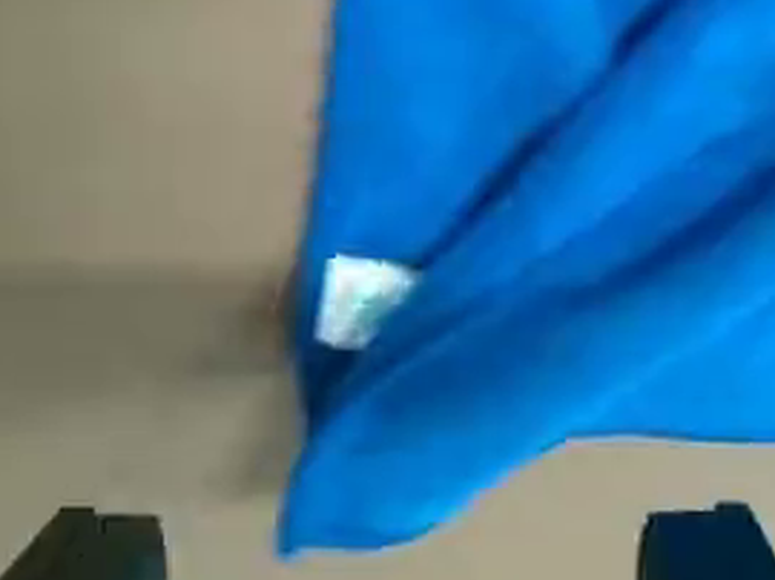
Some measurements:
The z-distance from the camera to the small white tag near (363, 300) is 27 centimeters.
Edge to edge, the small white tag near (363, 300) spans 2 centimeters.
